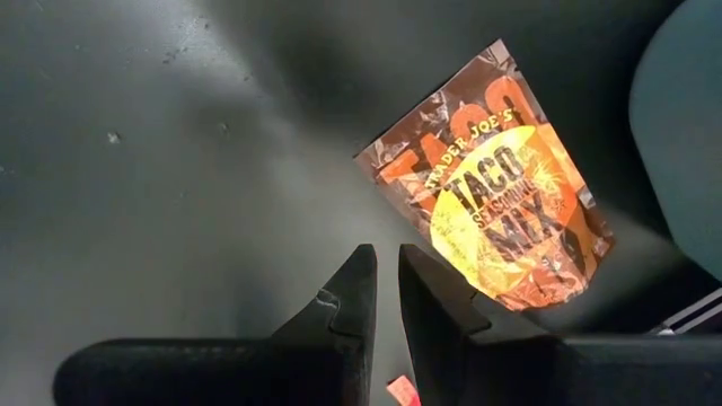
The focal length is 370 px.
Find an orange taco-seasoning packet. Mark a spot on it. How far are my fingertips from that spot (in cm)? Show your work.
Where the fingertips would meet: at (393, 263), depth ≈ 10.9 cm
Orange taco-seasoning packet: at (469, 167), depth ≈ 18.1 cm
Ahead = object depth - fingertip depth = 18.1 - 10.9 = 7.2 cm
Right of the fingertips ≈ 4.5 cm
Down from the fingertips ≈ -3.5 cm
Straight-line distance = sqrt(ahead^2 + right^2 + down^2) = sqrt(7.2^2 + 4.5^2 + (-3.5)^2) = 9.2 cm
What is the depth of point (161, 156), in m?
0.167
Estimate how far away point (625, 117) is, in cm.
18.3
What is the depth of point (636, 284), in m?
0.226
